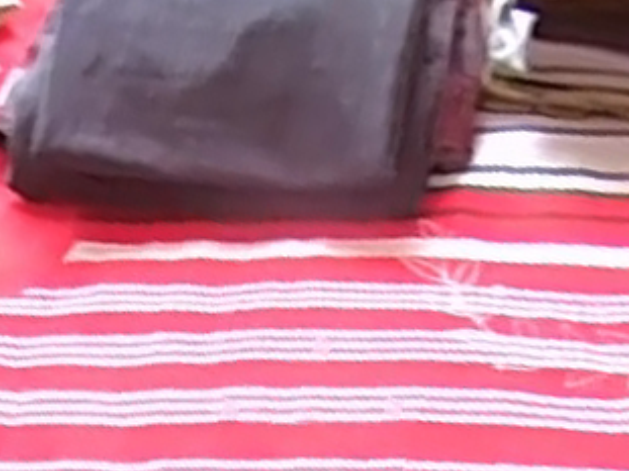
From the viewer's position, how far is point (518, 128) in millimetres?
850

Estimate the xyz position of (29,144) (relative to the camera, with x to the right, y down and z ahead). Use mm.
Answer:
(-163, -52, 785)

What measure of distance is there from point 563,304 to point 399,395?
0.115 metres

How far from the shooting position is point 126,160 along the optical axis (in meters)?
0.784

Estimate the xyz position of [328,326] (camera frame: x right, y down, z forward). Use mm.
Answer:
(7, 47, 700)

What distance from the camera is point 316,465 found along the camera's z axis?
24.93 inches

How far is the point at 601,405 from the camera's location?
0.657 m

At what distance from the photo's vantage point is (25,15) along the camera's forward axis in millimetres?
969

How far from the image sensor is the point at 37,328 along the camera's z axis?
0.718 metres

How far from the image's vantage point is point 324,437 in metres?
0.644

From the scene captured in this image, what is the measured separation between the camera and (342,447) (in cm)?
64.0

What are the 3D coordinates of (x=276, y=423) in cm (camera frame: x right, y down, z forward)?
(-1.8, 9.0, 64.9)

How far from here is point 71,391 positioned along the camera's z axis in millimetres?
680
